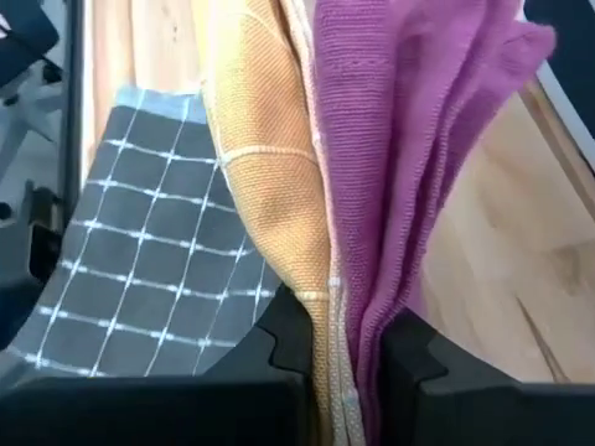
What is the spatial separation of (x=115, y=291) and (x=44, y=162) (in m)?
1.375

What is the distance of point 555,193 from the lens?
11.01 inches

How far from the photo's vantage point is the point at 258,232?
0.302ft

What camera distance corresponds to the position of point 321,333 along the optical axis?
7.7cm

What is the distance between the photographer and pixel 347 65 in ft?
0.279

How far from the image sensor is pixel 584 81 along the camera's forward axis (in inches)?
12.19

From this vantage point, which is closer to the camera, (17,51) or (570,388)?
(570,388)

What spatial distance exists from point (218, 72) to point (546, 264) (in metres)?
0.251

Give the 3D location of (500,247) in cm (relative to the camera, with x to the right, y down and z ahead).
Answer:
(13.6, 1.6, 26.9)

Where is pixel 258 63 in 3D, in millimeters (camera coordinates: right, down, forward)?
(-10, -39, 100)

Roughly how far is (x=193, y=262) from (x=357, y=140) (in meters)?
0.212

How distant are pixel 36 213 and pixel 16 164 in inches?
54.77

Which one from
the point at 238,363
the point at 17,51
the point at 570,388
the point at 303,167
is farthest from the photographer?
the point at 17,51

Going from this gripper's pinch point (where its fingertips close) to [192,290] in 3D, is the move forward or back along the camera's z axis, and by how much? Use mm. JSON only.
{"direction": "forward", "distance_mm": 157}

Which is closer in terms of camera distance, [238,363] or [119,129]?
[238,363]

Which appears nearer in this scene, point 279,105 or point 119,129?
point 279,105

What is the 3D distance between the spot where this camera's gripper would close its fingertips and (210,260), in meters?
0.179

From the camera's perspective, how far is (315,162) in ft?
0.307

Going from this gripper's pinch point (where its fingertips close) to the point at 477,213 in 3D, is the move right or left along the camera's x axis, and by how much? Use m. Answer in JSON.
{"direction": "right", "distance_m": 0.116}

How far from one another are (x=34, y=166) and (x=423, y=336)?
162.2cm

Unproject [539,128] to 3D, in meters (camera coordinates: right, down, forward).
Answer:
(0.183, -0.072, 0.303)

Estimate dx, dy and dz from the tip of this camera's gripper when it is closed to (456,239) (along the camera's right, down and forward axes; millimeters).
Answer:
(99, -8, 167)

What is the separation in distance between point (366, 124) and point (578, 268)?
245 mm

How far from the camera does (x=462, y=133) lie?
94mm

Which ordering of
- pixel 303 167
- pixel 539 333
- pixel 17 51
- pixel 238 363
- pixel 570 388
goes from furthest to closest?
pixel 17 51
pixel 539 333
pixel 303 167
pixel 238 363
pixel 570 388

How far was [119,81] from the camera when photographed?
379 mm

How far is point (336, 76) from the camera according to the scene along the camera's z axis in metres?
0.085
